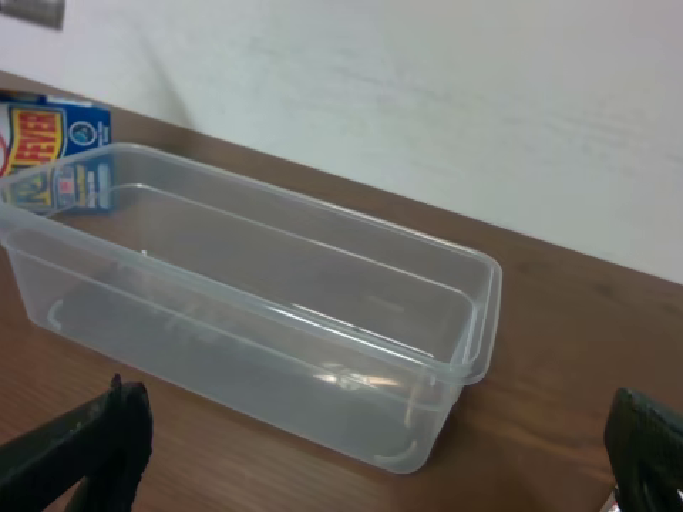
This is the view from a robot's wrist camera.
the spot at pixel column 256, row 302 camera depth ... 0.239 metres
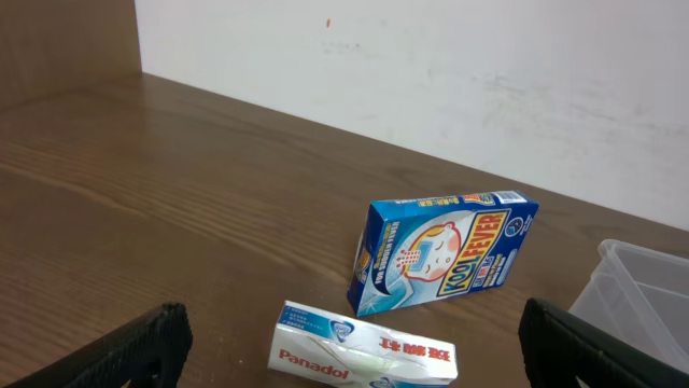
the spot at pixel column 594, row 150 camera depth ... 0.544 metres
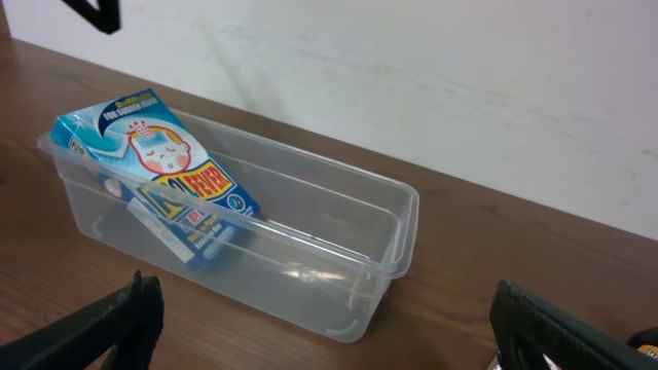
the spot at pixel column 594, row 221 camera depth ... 0.549 metres
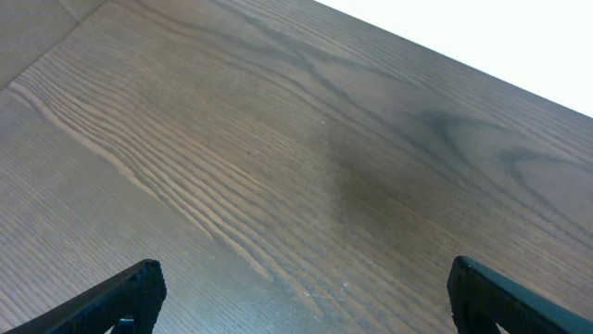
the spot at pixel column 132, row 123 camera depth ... 0.382 metres
